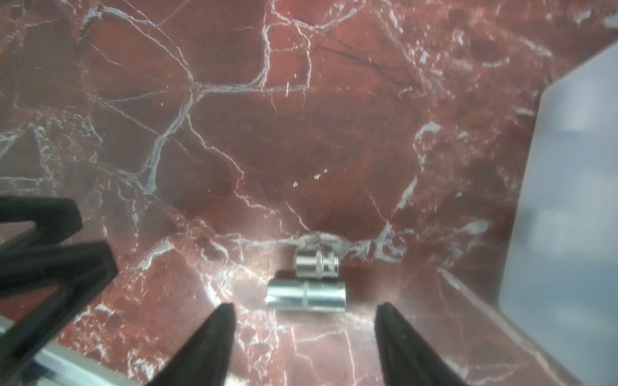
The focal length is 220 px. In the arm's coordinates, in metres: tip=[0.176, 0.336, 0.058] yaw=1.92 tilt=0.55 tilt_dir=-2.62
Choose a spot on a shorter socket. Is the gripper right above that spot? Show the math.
Shorter socket: at (318, 263)
Where the gripper would land: (311, 284)
Offset right in the image ≈ 0.004 m
Offset up in the image ≈ 0.011 m
Image right, in the arm's axes = (cos(yaw), sin(yaw)) = (cos(1.92), sin(1.92)) = (-0.342, 0.940)
Image up, in the arm's axes = (-sin(yaw), cos(yaw)) = (-0.940, -0.342)
Move = offset right * image right + offset up * image up = 0.004 * (-0.342, 0.940) + 0.011 * (-0.940, -0.342) = (-0.012, 0.000) m
New position = tip + move = (0.176, 0.336) + (-0.012, 0.000) = (0.164, 0.336) m
Distance to move = sqrt((-0.012)^2 + 0.000^2) = 0.012 m
Lined up (within 0.02 m)? 0.012 < 0.02, so yes
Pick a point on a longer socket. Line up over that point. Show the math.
Longer socket: at (305, 295)
Where the gripper would land: (311, 284)
Offset right in the image ≈ -0.003 m
Offset up in the image ≈ -0.005 m
Image right, in the arm's axes = (cos(yaw), sin(yaw)) = (cos(1.92), sin(1.92)) = (-0.342, 0.940)
Image up, in the arm's axes = (-sin(yaw), cos(yaw)) = (-0.940, -0.342)
Move = offset right * image right + offset up * image up = -0.003 * (-0.342, 0.940) + (-0.005) * (-0.940, -0.342) = (0.006, -0.001) m
New position = tip + move = (0.176, 0.336) + (0.006, -0.001) = (0.182, 0.335) m
Distance to move = sqrt(0.006^2 + (-0.001)^2) = 0.006 m
Lined up already (within 0.02 m)? 0.006 < 0.02, so yes
